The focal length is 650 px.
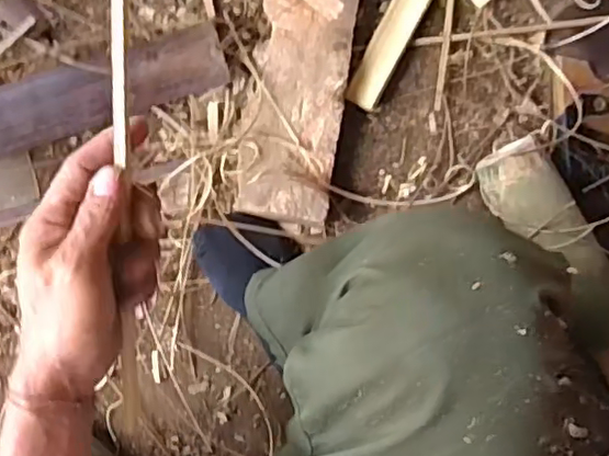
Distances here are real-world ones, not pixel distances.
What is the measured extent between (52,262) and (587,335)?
600 mm

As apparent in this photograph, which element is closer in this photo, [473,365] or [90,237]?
[473,365]

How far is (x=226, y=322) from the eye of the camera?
0.73 metres

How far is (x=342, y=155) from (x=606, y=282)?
315 millimetres

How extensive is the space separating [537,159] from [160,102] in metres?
0.40

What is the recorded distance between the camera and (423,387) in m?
0.29

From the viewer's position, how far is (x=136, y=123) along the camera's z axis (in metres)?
0.37

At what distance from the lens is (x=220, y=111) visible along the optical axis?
0.74 m

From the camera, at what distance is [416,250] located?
30.2 centimetres

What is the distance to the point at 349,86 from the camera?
0.75 metres

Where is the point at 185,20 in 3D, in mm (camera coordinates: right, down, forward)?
(-133, -230, 748)

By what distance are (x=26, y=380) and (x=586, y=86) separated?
0.67 metres

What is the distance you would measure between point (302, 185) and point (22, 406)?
0.41 meters

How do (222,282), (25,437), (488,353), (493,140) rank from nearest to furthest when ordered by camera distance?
1. (488,353)
2. (25,437)
3. (222,282)
4. (493,140)

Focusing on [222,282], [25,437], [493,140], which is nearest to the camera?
[25,437]

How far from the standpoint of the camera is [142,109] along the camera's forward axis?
2.349 ft

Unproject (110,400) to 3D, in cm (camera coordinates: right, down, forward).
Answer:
(-22.0, 19.6, 71.2)

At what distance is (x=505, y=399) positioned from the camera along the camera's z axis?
11.69 inches

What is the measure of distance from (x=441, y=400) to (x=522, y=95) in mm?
562

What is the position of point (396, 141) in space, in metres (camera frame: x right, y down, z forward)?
(0.104, -0.096, 0.764)

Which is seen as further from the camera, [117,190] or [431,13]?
[431,13]

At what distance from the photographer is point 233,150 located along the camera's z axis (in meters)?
0.72

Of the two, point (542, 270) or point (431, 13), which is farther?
point (431, 13)
